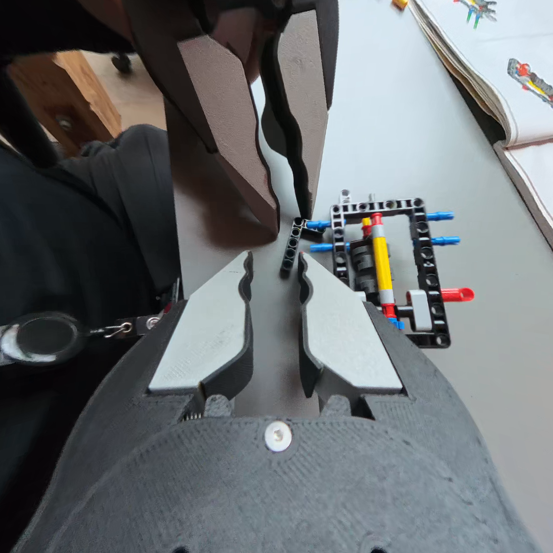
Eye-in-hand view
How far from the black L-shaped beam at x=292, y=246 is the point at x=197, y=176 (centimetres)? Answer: 8.7 cm
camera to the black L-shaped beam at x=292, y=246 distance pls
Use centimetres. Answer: 15.7 cm
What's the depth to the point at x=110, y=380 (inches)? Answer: 2.5 in
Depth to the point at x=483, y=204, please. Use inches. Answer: 7.4 in
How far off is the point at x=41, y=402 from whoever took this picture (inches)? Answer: 5.0 in
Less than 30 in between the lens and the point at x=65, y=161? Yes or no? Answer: yes
